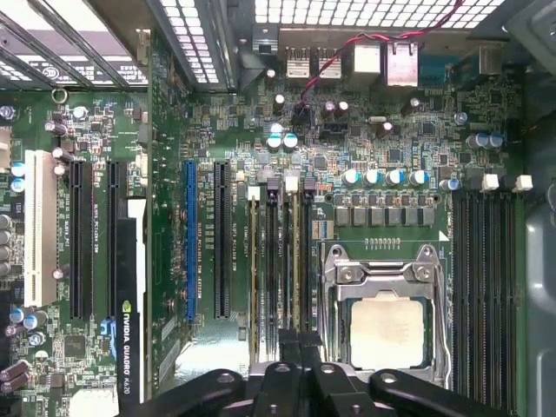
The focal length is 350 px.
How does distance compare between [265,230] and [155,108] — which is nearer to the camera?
[155,108]

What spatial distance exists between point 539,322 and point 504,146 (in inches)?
4.30

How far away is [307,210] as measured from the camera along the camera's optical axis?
0.204 m

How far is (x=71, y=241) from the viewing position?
194 mm

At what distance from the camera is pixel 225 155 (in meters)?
0.205

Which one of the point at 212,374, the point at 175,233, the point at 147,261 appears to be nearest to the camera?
the point at 212,374

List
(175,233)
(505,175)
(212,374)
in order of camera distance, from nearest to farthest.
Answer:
(212,374), (175,233), (505,175)

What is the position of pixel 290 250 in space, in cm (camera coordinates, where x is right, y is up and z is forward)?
(0.8, -2.2, 20.4)

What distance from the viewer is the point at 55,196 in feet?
0.647

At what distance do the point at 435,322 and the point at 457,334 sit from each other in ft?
0.047

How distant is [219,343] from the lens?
203 millimetres

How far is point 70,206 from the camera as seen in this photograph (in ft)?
0.644

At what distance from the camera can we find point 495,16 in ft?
0.533

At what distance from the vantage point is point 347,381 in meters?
0.106

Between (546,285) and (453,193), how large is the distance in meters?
0.077

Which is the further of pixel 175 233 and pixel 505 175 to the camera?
pixel 505 175

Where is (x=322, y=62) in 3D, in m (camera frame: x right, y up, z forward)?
(0.026, 0.084, 0.192)

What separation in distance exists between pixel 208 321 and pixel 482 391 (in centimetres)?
17.1

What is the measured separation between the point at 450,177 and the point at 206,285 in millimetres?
161

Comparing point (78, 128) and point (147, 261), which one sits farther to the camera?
point (78, 128)

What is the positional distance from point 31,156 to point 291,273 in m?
0.157

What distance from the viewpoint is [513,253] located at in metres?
0.208

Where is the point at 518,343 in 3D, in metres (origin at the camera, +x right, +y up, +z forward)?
(0.148, -0.080, 0.209)
